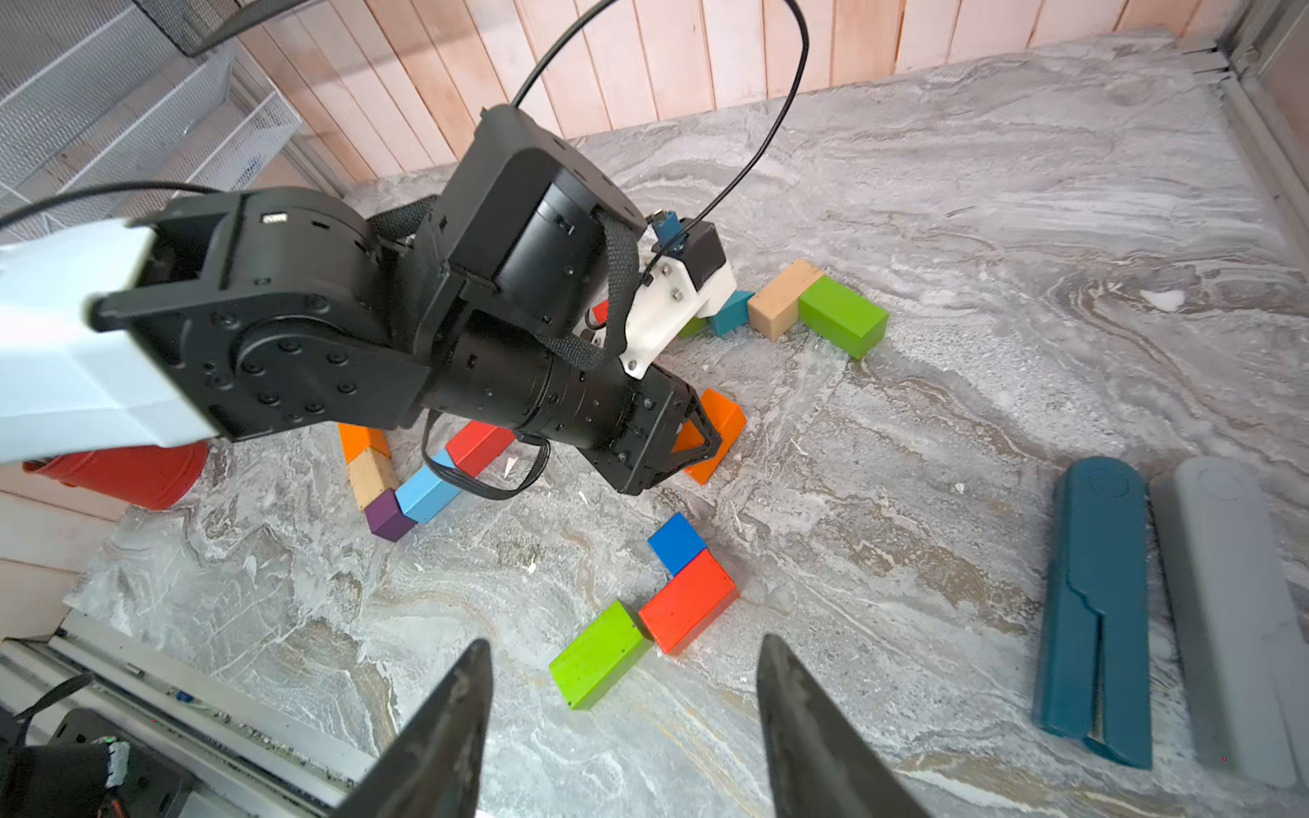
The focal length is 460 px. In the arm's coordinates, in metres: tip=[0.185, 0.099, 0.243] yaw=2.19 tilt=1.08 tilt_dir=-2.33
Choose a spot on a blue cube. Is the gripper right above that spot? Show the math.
Blue cube: pixel (675, 540)
Spot straight below the gripper: (756, 708)
Error right in the picture ≈ -0.038 m
Error up in the picture ≈ 0.090 m
Picture right, in the arm's axes = (cos(yaw), sin(yaw)) = (cos(2.19), sin(2.19)) = (-0.580, 0.814)
Picture up, in the arm's axes = (-sin(yaw), cos(yaw)) = (-0.814, -0.580)
Move = error right · picture right + error up · picture up = -0.038 · (-0.580, 0.814) + 0.090 · (-0.814, -0.580) = (-0.051, -0.083) m
New position = tip + move = (0.185, 0.099) + (-0.051, -0.083) = (0.134, 0.016) m
Distance to move = √((-0.051)² + (-0.083)²) = 0.097 m
Lined up (within 0.02 m)? 0.097 ≥ 0.02, so no
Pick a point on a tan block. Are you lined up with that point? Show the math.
Tan block: pixel (774, 305)
Spot straight below the gripper: (756, 708)
Error right in the picture ≈ 0.057 m
Error up in the picture ≈ 0.264 m
Picture right, in the arm's axes = (cos(yaw), sin(yaw)) = (cos(2.19), sin(2.19)) = (-0.580, 0.814)
Picture up, in the arm's axes = (-sin(yaw), cos(yaw)) = (-0.814, -0.580)
Move = error right · picture right + error up · picture up = 0.057 · (-0.580, 0.814) + 0.264 · (-0.814, -0.580) = (-0.248, -0.107) m
New position = tip + move = (0.185, 0.099) + (-0.248, -0.107) = (-0.063, -0.008) m
Distance to move = √((-0.248)² + (-0.107)²) = 0.270 m
Lined up (within 0.02 m)? 0.270 ≥ 0.02, so no
